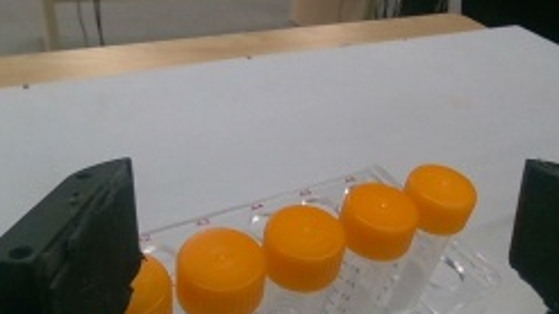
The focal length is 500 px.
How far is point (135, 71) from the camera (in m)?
0.431
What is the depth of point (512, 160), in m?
0.390
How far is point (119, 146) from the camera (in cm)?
34.6
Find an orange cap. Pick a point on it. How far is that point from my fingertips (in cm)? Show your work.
Where the fingertips would meet: pixel (318, 188), depth ≈ 11.2 cm
Orange cap: pixel (219, 255), depth ≈ 11.3 cm
Forward = object depth - fingertip depth = 11.3 - 11.2 = 0.1 cm
Right of the fingertips ≈ -2.3 cm
Down from the fingertips ≈ 1.5 cm
Total distance = √(forward² + right² + down²) = √(0.1² + (-2.3)² + 1.5²) = 2.7 cm
